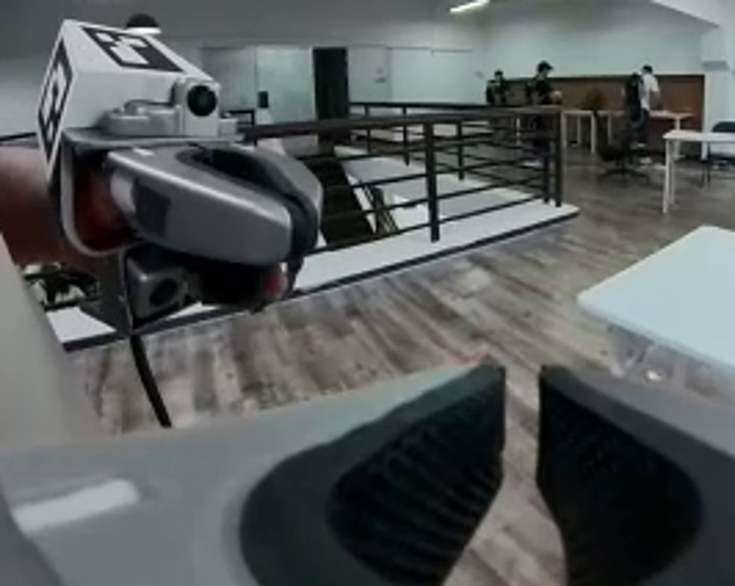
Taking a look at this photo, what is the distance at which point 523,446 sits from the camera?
138.6cm

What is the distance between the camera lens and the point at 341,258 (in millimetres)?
2908

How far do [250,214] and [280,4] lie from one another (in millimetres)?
5721

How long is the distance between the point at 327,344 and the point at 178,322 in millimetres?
883

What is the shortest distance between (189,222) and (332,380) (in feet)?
5.810

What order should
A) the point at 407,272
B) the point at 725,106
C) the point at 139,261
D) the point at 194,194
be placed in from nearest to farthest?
the point at 194,194
the point at 139,261
the point at 407,272
the point at 725,106

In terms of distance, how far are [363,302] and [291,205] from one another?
2.305 m

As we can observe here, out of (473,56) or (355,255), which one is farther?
(473,56)

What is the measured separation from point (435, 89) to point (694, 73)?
3.824m

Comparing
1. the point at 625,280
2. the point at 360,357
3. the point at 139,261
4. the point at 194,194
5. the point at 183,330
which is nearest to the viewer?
the point at 194,194

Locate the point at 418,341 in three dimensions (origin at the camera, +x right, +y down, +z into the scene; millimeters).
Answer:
(236, 233, 2065)

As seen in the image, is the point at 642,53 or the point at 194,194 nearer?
the point at 194,194

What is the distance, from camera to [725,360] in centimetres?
49.1

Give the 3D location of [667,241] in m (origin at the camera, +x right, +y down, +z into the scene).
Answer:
(2.184, -0.269, 2.564)

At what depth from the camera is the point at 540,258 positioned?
2702 millimetres

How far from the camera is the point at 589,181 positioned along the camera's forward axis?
439.9 cm

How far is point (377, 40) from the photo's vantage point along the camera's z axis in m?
4.837

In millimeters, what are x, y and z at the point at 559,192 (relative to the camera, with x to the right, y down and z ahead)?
(1662, -842, 3336)

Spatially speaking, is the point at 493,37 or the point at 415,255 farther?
the point at 493,37

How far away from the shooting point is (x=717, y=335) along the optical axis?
543 millimetres

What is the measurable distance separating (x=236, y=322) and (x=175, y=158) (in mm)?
2338

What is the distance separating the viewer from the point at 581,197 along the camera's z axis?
3864mm

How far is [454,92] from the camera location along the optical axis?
5027mm
